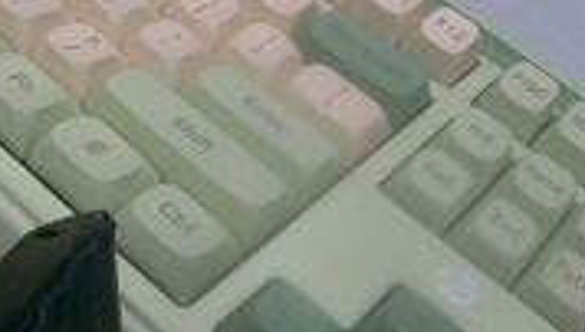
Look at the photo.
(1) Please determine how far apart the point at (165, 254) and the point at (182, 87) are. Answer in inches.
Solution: 2.0
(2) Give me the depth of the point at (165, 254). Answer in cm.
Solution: 13.6
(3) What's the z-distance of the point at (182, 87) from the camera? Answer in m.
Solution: 0.171
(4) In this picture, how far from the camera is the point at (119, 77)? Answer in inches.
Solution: 6.4
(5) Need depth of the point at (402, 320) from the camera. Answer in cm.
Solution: 13.8
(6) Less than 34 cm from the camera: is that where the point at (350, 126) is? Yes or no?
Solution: Yes
